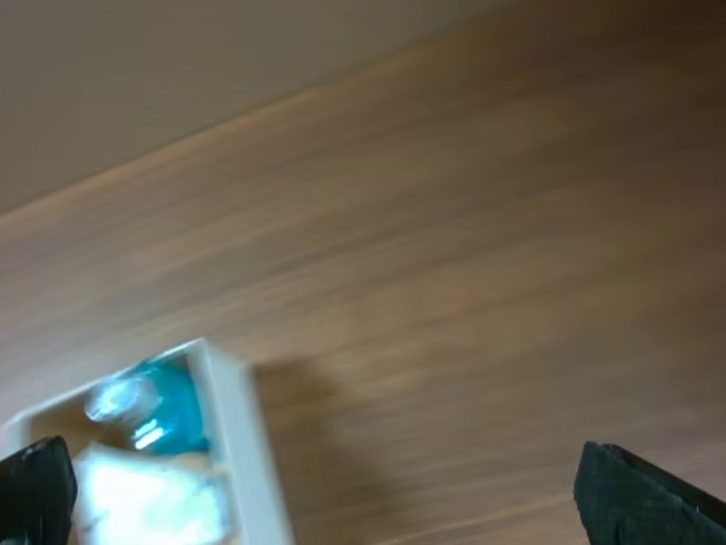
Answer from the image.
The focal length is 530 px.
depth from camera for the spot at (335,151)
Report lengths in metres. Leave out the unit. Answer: 0.600
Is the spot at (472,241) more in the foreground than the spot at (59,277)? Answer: yep
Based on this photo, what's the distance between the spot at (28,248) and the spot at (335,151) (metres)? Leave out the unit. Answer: 0.413
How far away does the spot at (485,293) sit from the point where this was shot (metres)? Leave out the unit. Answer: 0.501
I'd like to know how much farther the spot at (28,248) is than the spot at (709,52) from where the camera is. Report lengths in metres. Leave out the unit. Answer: 0.098
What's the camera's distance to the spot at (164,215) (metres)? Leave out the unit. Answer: 0.618
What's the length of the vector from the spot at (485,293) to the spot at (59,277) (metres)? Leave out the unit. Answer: 0.498
